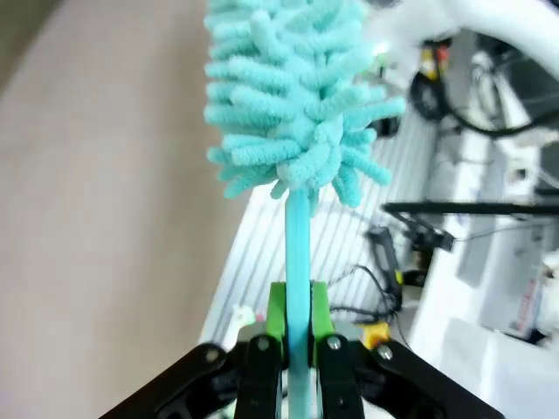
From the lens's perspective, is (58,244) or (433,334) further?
(433,334)

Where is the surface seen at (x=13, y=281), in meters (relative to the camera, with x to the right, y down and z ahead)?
(-0.352, 0.072, 0.296)

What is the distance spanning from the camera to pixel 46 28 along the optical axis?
0.941 feet

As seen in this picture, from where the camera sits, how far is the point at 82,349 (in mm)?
345

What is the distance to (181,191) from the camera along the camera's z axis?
0.414 m

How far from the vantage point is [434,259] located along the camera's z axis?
708 mm

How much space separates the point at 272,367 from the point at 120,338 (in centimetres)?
37.4

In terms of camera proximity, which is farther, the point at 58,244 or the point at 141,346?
the point at 141,346

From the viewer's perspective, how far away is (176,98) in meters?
0.400

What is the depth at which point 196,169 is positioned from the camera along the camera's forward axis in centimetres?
42.2

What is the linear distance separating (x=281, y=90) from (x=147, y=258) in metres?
0.356

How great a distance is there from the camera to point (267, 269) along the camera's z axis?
1.585ft

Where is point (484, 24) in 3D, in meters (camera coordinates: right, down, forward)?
(0.353, -0.359, 0.399)

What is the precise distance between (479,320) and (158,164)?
97.8 cm

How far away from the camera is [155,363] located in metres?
0.398

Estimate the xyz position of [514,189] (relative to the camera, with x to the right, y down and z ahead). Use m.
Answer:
(0.824, -0.130, 0.929)

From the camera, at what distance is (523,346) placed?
42.6cm

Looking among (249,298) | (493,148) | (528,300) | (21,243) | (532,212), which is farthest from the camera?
(493,148)

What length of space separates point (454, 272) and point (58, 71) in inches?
37.22

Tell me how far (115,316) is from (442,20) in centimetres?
73.1

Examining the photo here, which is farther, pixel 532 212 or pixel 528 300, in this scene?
pixel 528 300

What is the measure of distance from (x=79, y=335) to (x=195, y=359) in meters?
0.365

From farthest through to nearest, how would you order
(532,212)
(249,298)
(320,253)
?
(320,253) > (249,298) > (532,212)
